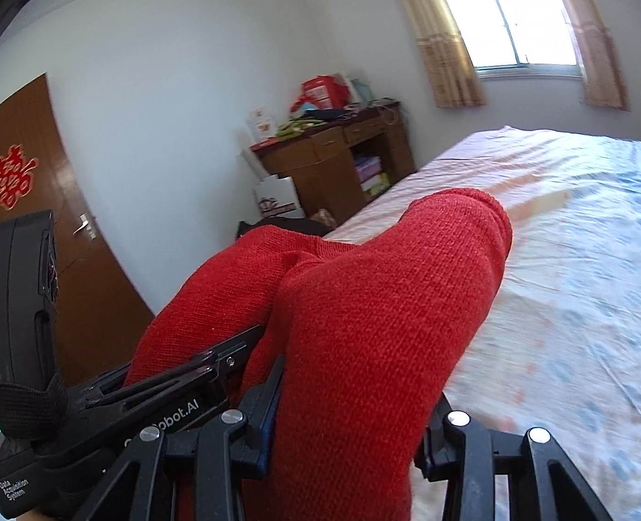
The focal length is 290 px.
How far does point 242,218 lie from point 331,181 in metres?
0.695

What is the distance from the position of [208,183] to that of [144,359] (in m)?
1.874

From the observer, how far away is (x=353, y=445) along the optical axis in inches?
2.49

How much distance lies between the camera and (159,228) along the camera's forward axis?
1607 mm

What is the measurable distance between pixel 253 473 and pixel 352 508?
0.095ft

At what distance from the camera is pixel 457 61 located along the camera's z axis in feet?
5.043

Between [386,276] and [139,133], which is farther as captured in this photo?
[139,133]

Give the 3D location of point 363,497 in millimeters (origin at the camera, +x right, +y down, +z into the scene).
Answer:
(10, 62, 56)

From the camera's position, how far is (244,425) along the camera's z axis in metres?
0.073

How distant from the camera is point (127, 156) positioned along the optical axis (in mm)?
1391

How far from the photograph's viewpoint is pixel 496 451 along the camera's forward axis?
5.6cm

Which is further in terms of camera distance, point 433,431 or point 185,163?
point 185,163

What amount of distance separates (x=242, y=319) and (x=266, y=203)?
6.321 ft

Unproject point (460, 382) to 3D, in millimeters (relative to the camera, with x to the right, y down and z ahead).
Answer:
(123, 106, 214)

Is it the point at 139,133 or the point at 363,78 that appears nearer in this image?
the point at 139,133

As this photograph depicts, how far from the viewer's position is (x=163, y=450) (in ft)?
0.196

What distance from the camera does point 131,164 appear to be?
1413 millimetres
